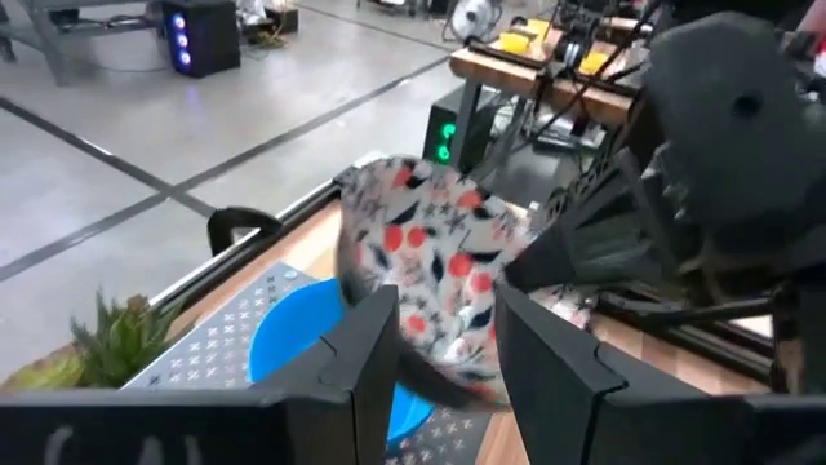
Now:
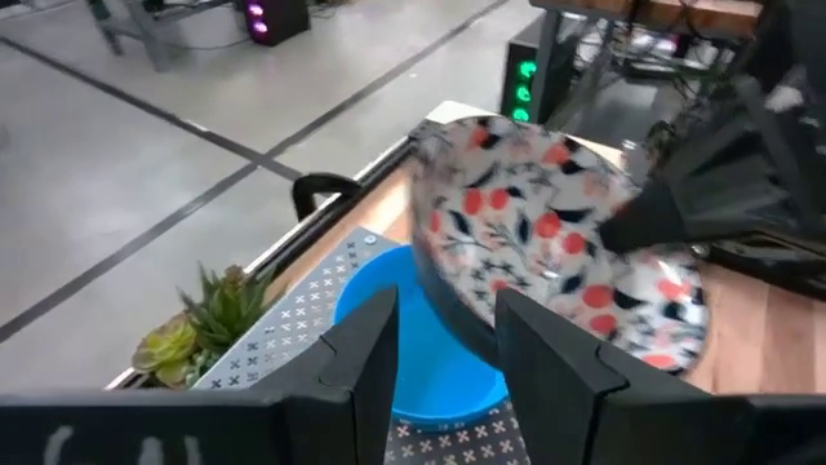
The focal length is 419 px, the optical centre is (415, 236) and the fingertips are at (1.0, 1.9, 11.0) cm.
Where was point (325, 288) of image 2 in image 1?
[241, 321]
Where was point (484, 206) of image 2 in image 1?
[403, 243]
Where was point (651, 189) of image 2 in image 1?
[547, 235]
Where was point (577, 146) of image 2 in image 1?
[488, 195]
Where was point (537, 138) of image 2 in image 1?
[454, 184]
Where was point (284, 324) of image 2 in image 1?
[192, 358]
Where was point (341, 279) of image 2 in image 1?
[258, 313]
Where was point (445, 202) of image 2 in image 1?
[368, 236]
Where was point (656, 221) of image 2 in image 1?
[551, 263]
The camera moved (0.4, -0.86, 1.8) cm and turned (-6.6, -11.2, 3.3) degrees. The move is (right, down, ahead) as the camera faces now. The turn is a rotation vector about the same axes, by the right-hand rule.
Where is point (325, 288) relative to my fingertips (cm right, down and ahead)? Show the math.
In image 1: (241, 321)
Lens distortion: small
Corrected for the turn = (241, 321) rotated by (6.6, 11.2, -3.3) degrees = (336, 275)
Shift in y = 275 - 288 = -13 px
Pixels from centre = 275 - 236 = 39 px
Depth = (focal length · move down - pixels from centre · move ahead) / shift = (419 · (-0.86) - 39 · 1.8) / (-13) = (-360.34 - 70.2) / (-13) = -430.54 / (-13) = 33.1 cm
Right of the camera = (x - centre x) · depth / focal length = (325 - 415) · 33.1 / 419 = -7.1 cm
Down from the camera = (y - centre y) · depth / focal length = (288 - 236) · 33.1 / 419 = 4.1 cm
From the fingertips = (right, down, depth) - fingertips = (-7.1, 4.1, 33.1) - (1.0, 1.9, 11.0) = (-8.1, 2.2, 22.1) cm
Between the fingers? no
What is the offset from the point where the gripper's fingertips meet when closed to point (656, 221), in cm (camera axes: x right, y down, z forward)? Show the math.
In image 1: (551, 263)
Lens distortion: small
Corrected for the turn = (551, 263) rotated by (6.6, 11.2, -3.3) degrees = (649, 204)
Shift in y = 204 - 221 = -17 px
Pixels from centre = 204 - 236 = -32 px
Depth = (focal length · move down - pixels from centre · move ahead) / shift = (419 · (-0.86) - (-32) · 1.8) / (-17) = (-360.34 - (-57.6)) / (-17) = -302.74 / (-17) = 17.8 cm
Right of the camera = (x - centre x) · depth / focal length = (656 - 415) · 17.8 / 419 = 10.2 cm
Down from the camera = (y - centre y) · depth / focal length = (221 - 236) · 17.8 / 419 = -0.6 cm
From the fingertips = (right, down, depth) - fingertips = (10.2, -0.6, 17.8) - (1.0, 1.9, 11.0) = (9.2, -2.5, 6.8) cm
Between the fingers? no
